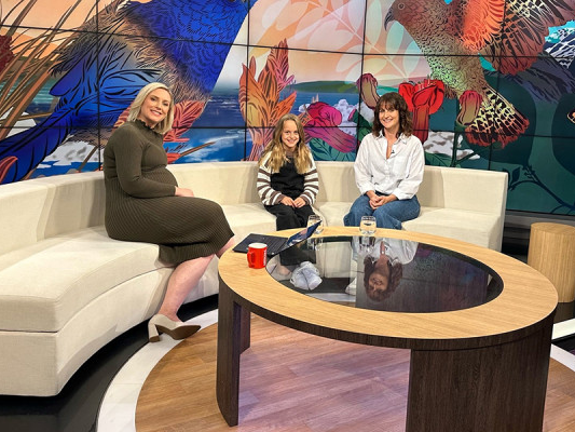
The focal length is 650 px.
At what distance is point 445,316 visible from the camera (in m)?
2.36

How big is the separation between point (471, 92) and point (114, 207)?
3914mm

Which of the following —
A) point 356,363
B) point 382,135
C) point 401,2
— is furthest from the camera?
point 401,2

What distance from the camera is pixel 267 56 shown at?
6510 mm

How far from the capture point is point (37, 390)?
2887mm

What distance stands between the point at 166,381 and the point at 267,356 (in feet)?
1.83

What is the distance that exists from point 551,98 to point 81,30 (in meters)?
4.25

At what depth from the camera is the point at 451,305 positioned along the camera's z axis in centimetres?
251

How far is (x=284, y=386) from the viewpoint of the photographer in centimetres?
304

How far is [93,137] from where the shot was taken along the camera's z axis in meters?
5.76

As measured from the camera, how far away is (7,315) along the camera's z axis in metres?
2.82

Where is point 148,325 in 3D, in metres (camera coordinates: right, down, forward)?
(-0.77, 0.60, 3.58)

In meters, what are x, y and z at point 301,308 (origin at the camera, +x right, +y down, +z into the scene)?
(0.05, 0.34, 2.41)

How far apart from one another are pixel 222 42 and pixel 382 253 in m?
3.76

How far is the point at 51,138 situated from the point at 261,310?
3.80 metres

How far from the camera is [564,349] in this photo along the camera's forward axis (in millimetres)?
3578

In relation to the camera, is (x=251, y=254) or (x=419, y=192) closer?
(x=251, y=254)

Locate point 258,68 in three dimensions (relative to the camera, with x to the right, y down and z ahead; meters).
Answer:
(-0.29, -1.48, 6.50)

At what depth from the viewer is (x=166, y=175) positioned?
4036 millimetres

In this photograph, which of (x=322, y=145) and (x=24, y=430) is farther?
(x=322, y=145)

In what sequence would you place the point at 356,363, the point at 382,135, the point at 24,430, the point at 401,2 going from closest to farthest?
the point at 24,430 → the point at 356,363 → the point at 382,135 → the point at 401,2

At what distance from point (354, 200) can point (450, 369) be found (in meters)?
3.29

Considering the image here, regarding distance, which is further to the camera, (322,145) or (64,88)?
(322,145)
